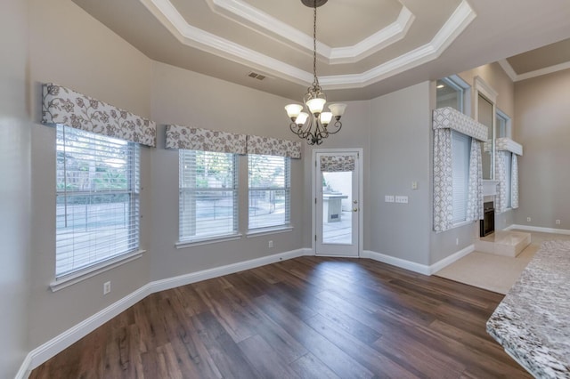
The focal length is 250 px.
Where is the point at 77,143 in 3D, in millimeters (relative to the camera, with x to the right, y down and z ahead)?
(-1984, -438, 2340)

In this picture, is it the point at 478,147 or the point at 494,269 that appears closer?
the point at 494,269

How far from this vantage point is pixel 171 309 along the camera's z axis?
282 cm

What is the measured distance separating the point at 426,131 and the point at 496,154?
3830mm

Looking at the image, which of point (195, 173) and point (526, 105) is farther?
point (526, 105)

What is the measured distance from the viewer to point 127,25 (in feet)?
8.25

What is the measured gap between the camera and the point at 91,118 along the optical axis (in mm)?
2307

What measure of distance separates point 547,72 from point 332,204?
24.2 ft

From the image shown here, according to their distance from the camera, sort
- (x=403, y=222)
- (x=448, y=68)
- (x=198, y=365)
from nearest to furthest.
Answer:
(x=198, y=365) < (x=448, y=68) < (x=403, y=222)

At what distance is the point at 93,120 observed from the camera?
2324mm

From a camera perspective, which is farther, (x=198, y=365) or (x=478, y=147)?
(x=478, y=147)

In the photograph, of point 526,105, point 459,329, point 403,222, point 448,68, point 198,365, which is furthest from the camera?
point 526,105

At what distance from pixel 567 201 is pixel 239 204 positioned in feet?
28.2

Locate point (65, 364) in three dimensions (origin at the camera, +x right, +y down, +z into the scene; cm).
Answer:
(-179, 143, 200)

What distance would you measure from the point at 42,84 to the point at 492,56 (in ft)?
15.8

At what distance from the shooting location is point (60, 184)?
7.25ft

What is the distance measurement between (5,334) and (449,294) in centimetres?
428

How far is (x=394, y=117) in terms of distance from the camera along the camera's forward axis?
427 centimetres

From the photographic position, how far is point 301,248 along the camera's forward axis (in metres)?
4.78

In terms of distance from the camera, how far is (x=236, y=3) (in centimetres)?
263

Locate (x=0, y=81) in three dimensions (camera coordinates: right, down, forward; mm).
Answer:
(-1809, -688, 1559)

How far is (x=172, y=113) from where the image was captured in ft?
10.9

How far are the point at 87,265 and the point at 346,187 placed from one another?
401cm
